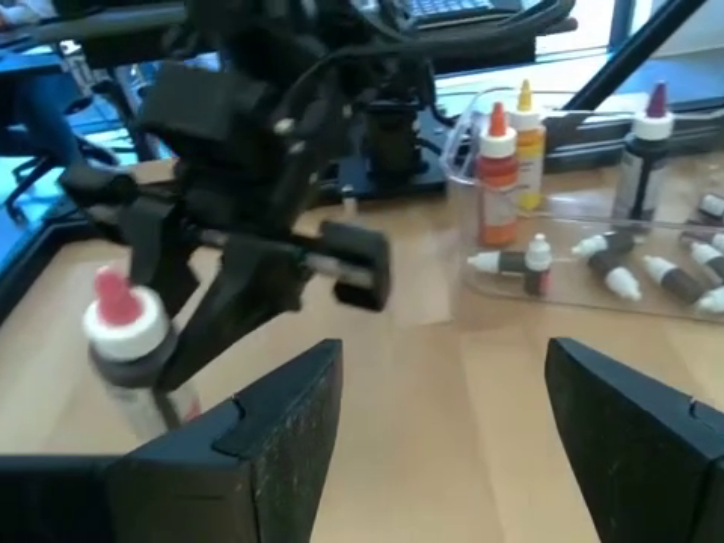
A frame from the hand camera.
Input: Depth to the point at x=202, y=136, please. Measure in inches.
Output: 8
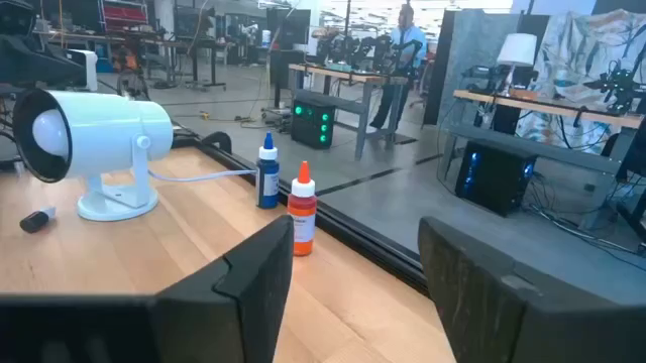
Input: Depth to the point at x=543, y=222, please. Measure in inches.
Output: 102
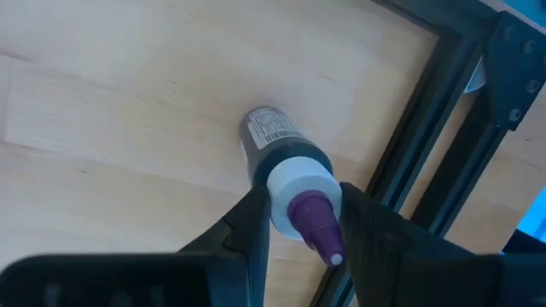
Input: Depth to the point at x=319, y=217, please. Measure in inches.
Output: 3
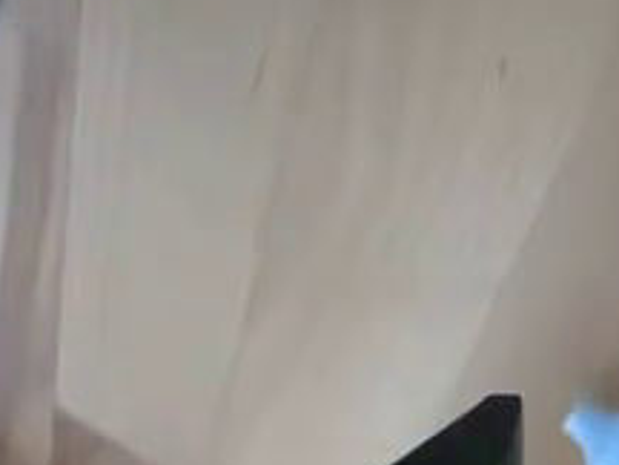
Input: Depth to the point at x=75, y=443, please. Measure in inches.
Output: 10
